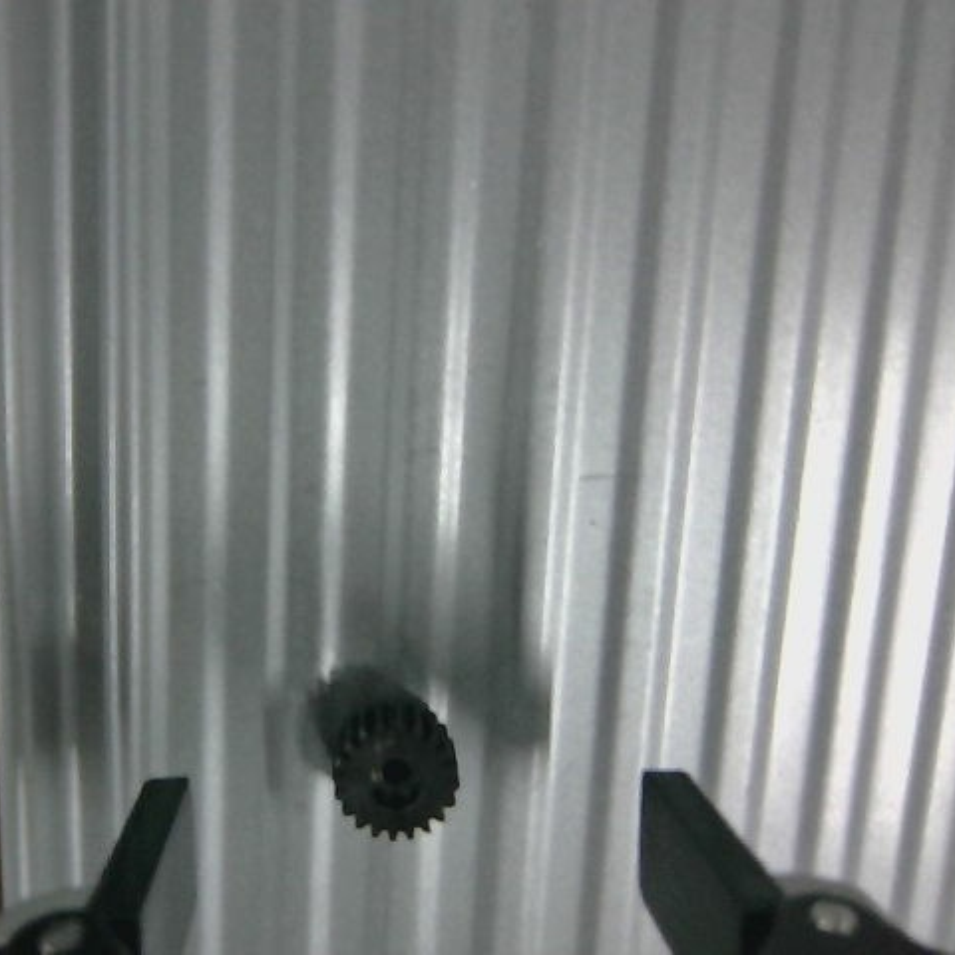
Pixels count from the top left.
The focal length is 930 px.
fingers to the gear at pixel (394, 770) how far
Approx. 0.3 inches

